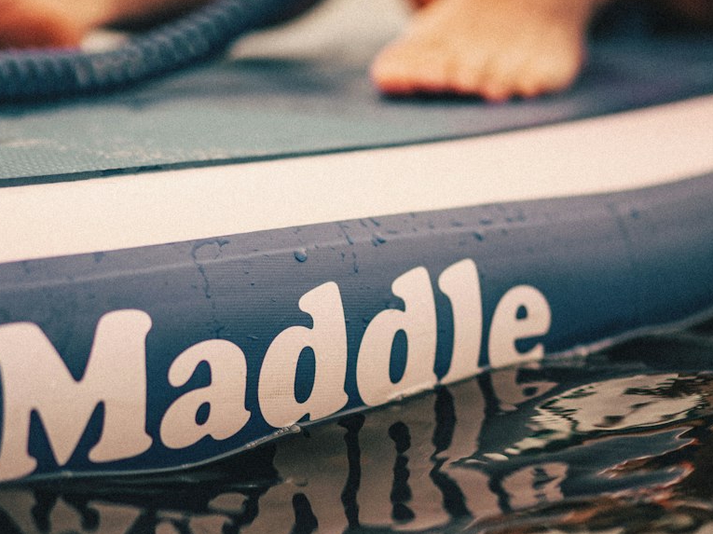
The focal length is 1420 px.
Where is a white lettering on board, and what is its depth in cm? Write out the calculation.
Pixel: (230, 373)
Edges: (4, 410), (549, 318)
Size in the image = sqrt((549 - 4)**2 + (410 - 318)**2) = 553 px
Real size ~ 20.9 cm
Depth = focal length * real size / size in the image = 1420 * 20.9 / 553 = 53.7 cm
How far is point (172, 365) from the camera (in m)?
0.53
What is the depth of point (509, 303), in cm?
59.4
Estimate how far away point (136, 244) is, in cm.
53.2
